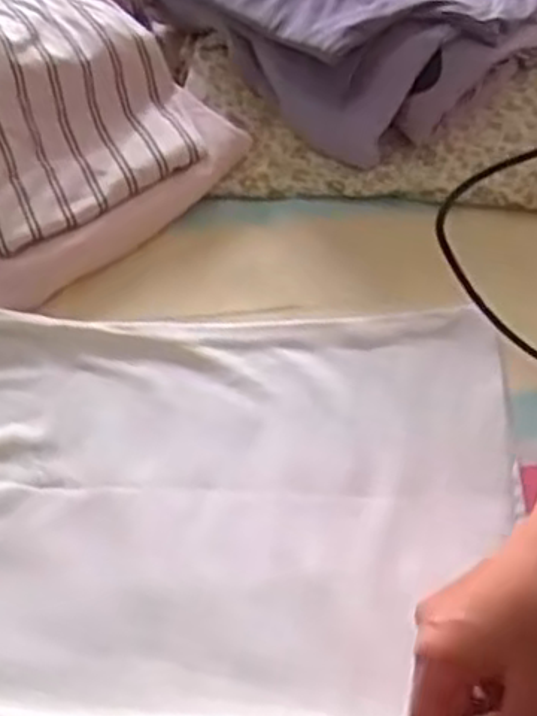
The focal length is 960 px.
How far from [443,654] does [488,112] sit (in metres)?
0.376

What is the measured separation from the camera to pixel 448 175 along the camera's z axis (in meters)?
0.651

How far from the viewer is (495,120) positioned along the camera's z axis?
0.661 meters

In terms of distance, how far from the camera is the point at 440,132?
0.654 metres

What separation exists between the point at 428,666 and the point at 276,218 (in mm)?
323

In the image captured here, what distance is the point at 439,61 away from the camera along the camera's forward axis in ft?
2.042

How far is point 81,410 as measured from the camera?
1.912 feet

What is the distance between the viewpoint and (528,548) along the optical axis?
0.434 metres

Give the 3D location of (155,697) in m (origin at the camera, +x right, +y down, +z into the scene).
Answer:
(-0.058, 0.173, 0.497)

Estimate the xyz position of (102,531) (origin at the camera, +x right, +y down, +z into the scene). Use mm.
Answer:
(-94, 98, 539)

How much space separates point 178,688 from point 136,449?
0.137 m

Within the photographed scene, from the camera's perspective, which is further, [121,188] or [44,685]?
[121,188]

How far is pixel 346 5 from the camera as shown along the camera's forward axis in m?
0.626

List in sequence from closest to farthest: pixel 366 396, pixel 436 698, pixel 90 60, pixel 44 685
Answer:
1. pixel 436 698
2. pixel 44 685
3. pixel 366 396
4. pixel 90 60

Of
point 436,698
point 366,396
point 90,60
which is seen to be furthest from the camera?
point 90,60

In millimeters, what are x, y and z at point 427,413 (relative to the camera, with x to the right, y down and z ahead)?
(94, 33, 583)

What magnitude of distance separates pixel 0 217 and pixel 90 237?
0.198 ft

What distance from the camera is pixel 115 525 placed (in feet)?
1.776

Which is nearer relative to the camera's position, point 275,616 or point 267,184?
point 275,616

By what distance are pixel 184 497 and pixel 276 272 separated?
0.531 feet

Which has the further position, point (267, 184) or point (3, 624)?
point (267, 184)

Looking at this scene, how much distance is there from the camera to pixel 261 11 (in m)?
0.643

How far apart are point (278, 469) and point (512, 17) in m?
0.329
